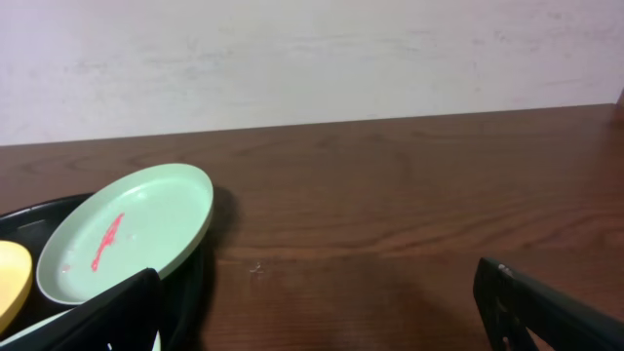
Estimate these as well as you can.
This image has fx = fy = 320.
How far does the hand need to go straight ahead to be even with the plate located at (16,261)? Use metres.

roughly 0.194 m

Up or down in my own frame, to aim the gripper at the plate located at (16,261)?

down

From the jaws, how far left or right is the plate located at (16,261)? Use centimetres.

31.7 cm left

